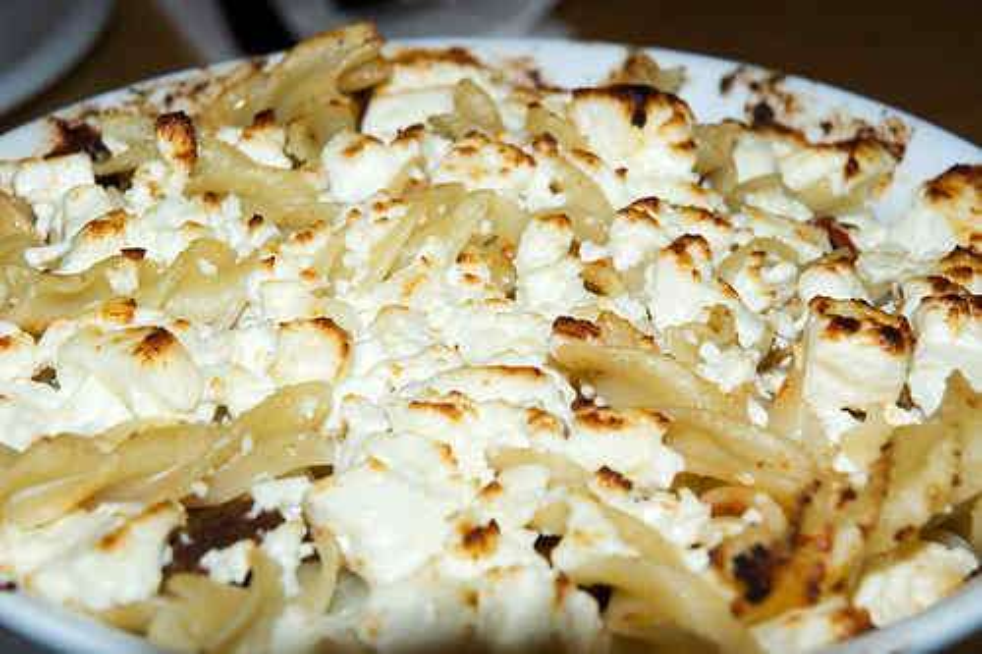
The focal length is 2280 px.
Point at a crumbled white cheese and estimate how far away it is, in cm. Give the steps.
Pixel: (914, 582)
Edges: (857, 605), (973, 554)
Size in the image = √((973 - 857)² + (605 - 554)²) = 127 px
Physical size ≈ 2.4 cm
Depth = focal length · physical size / size in the image = 2280 · 2.4 / 127 = 43.1 cm
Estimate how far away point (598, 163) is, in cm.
53.8
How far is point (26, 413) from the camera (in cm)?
46.2
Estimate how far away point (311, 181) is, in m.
0.54
